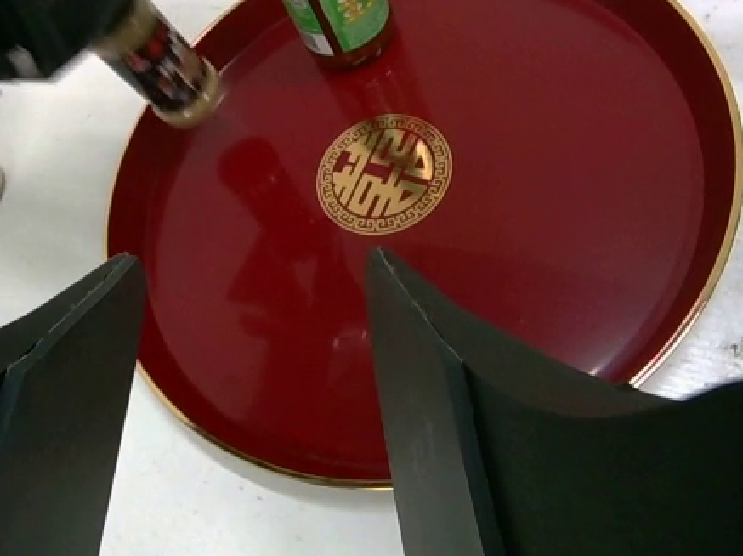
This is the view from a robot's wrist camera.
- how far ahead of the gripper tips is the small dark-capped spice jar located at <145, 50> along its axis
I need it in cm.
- 16.8 cm
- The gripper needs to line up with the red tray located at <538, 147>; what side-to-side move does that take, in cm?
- right: 12.9 cm
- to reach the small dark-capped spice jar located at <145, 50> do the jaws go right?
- no
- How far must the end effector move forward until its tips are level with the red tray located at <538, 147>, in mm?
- 131 mm
